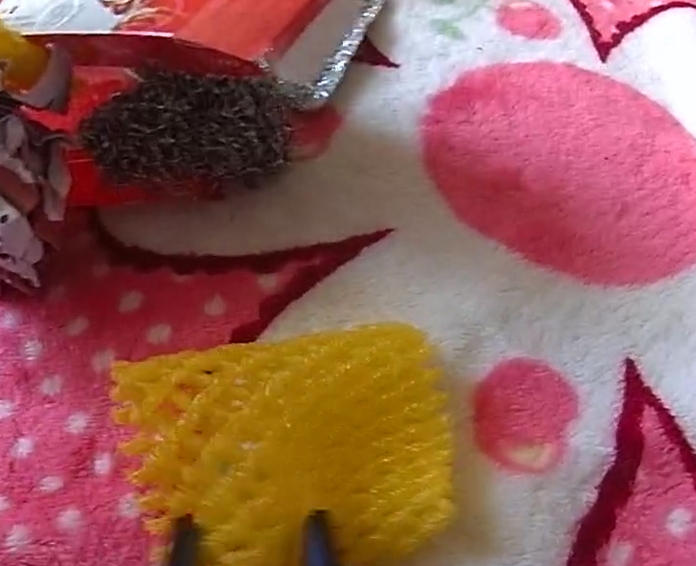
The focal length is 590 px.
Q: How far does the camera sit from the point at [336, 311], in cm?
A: 16.6 centimetres
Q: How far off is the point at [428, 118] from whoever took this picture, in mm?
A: 207 millimetres
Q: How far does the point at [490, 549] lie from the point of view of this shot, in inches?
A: 4.9 inches
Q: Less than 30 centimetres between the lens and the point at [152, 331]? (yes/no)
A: yes
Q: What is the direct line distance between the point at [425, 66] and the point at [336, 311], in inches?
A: 4.6 inches
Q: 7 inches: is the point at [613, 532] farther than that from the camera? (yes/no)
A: no
